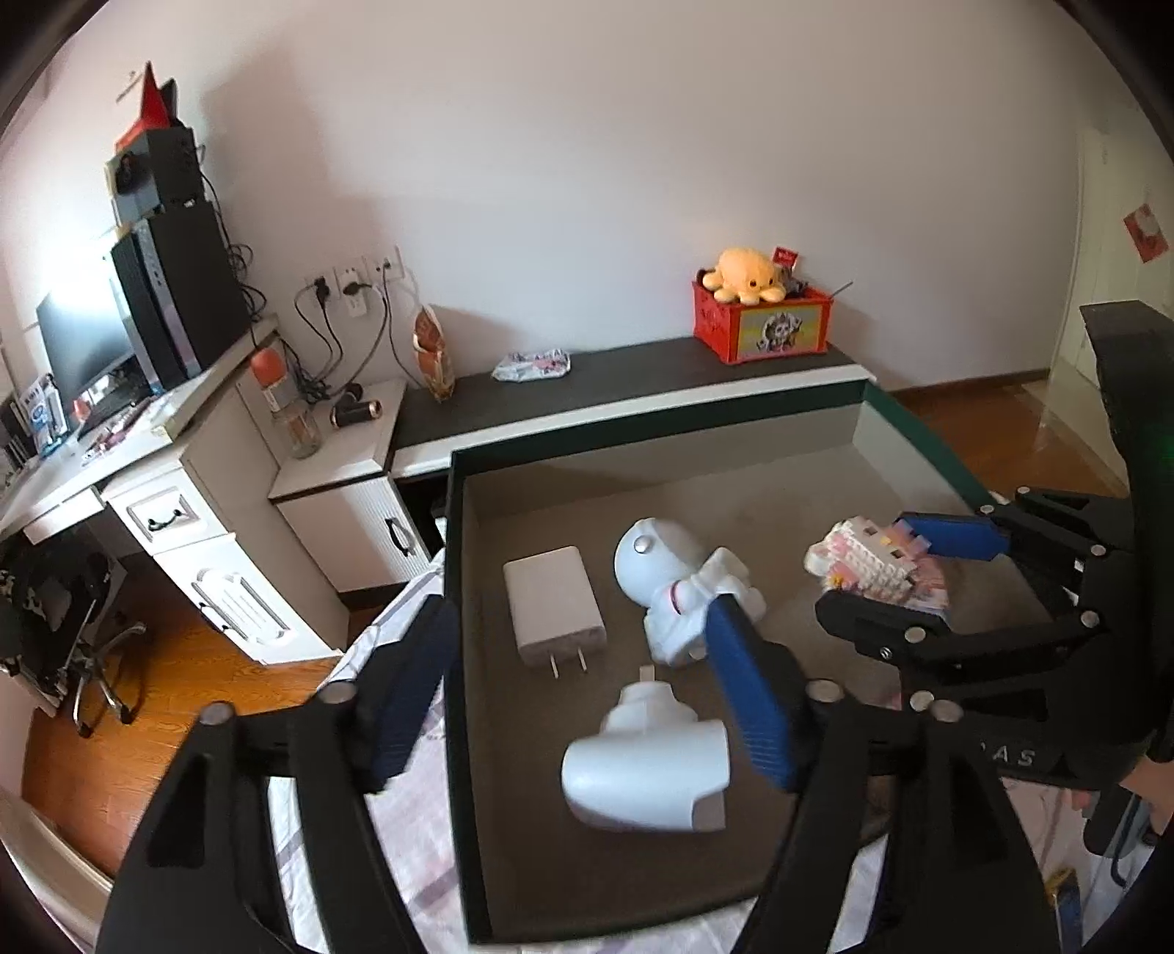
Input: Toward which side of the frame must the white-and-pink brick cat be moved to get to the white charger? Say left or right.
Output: left
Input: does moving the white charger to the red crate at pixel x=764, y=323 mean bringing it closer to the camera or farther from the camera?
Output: farther
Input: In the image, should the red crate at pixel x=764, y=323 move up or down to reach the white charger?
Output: down
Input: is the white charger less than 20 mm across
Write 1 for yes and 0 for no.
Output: 0
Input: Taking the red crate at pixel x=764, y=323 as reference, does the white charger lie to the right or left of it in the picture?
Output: left
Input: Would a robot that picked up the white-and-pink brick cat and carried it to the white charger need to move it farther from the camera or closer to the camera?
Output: farther
